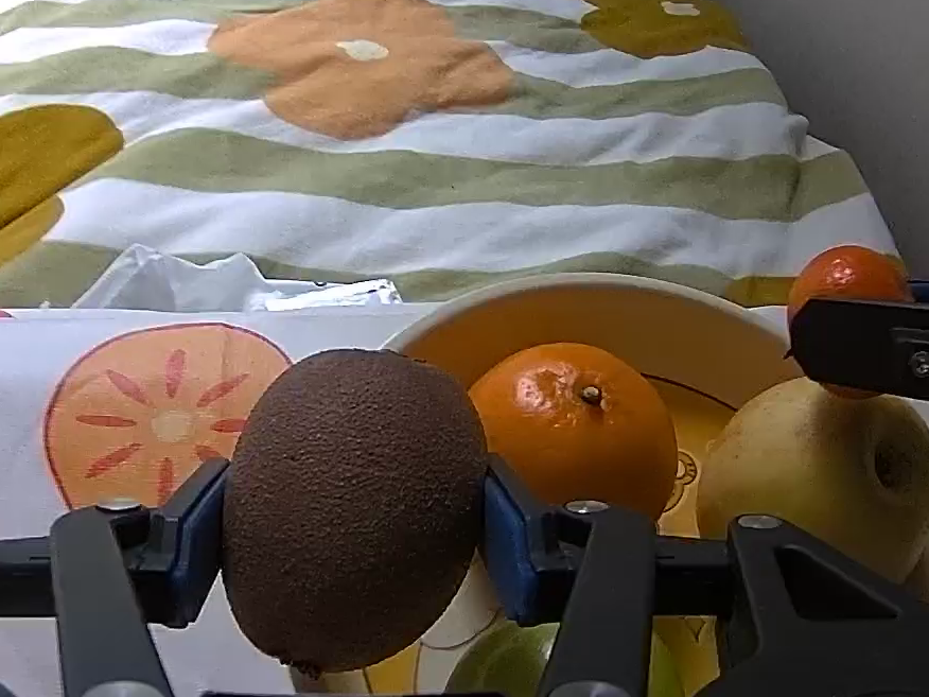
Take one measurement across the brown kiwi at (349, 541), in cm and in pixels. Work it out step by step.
Real size ≈ 5.7 cm
Edge pixels: (337, 670), (367, 351)
Size in pixels = √((367 − 337)² + (670 − 351)²) = 320 px
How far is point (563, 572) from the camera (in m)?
0.102
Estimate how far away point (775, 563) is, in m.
0.084
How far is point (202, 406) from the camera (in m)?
0.241
